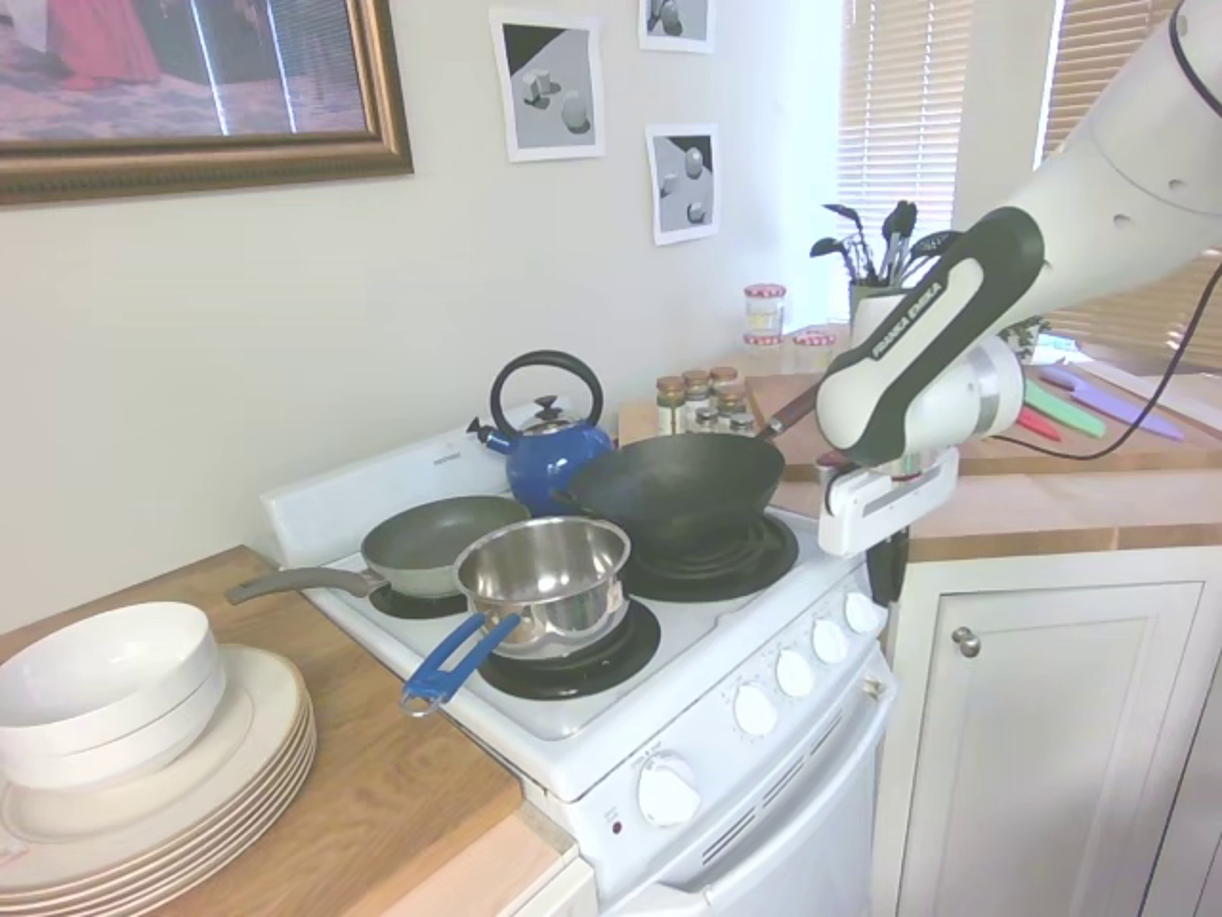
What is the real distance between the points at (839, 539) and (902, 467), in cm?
9.5
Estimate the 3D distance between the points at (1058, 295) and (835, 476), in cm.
28.7
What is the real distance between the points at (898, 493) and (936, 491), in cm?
6.9
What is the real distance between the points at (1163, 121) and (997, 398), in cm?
26.0
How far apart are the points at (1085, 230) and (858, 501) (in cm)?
33.7
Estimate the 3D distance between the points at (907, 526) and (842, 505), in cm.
12.9
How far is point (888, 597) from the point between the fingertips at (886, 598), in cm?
1.9
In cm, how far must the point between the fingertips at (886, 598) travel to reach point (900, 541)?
7.6
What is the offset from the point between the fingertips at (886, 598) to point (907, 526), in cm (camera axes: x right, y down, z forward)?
1.1, -8.5, -3.2
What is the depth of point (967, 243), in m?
0.501
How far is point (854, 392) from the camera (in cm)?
60.9
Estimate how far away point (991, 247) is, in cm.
48.3
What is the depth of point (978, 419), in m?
0.626
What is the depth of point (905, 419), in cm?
59.6
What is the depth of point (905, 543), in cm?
81.9
